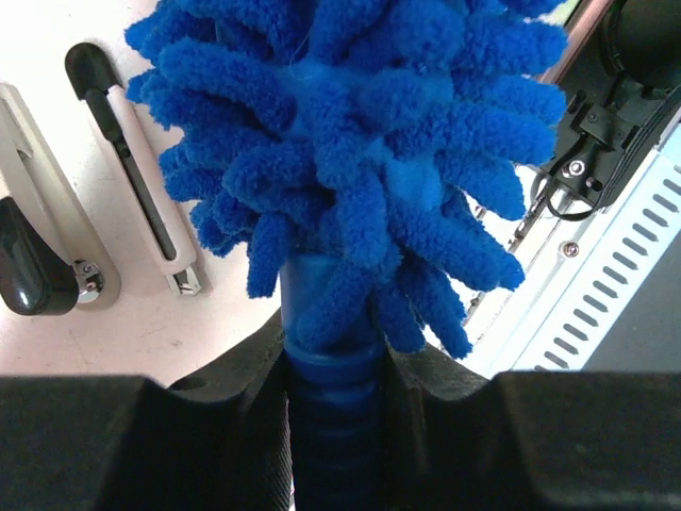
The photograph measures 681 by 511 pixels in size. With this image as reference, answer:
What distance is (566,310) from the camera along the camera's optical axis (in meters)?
0.27

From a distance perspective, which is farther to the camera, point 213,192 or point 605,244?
point 605,244

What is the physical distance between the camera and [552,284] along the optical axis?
0.885 feet

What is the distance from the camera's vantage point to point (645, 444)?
0.03m

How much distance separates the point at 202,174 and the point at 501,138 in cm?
6.5

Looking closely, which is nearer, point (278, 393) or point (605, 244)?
point (278, 393)

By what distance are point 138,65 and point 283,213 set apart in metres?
0.23

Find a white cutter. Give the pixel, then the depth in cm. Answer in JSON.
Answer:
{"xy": [139, 181], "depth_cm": 26.1}

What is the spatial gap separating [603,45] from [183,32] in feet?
0.85

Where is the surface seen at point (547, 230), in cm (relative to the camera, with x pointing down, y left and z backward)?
(-1.6, -13.3, -26.8)

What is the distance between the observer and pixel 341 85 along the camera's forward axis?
0.08 meters

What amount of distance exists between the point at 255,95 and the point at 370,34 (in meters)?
0.02

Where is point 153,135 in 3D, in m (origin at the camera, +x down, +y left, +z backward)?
(-0.077, 0.121, -0.268)

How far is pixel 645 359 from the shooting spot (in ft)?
0.90

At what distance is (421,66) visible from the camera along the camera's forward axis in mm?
73

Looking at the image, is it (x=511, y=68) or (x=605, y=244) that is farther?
(x=605, y=244)

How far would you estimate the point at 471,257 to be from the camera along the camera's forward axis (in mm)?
81

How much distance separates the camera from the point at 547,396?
0.126 feet
